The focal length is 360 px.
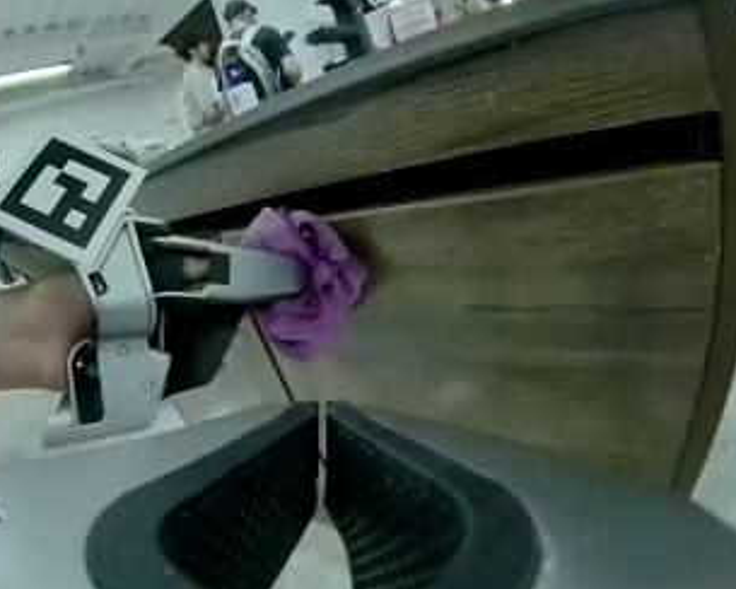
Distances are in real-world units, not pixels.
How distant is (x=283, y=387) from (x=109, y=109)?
570.7cm

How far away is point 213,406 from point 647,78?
61.7cm

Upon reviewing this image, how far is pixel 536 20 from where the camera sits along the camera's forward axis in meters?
0.12

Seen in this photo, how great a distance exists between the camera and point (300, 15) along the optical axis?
274.4 centimetres

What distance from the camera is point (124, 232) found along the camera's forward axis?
0.15m

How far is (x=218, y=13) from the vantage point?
119.22 inches

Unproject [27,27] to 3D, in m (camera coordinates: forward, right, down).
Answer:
(2.129, -3.442, -2.591)

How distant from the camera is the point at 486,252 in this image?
210 millimetres

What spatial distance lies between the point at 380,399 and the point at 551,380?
0.489ft

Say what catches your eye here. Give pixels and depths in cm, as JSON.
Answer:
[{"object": "cabinet door", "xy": [561, 298], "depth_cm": 20.3}, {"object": "cloth", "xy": [319, 276], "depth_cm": 24.6}]

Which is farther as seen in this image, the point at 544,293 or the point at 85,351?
the point at 544,293

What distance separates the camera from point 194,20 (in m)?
3.21

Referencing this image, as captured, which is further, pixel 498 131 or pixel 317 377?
pixel 317 377

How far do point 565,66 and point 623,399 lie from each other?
0.20 metres

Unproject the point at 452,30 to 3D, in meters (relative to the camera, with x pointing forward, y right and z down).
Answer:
(0.141, 0.043, -0.120)

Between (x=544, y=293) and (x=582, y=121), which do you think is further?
(x=544, y=293)

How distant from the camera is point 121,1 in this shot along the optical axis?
101.31 inches

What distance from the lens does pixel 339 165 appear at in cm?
21.7
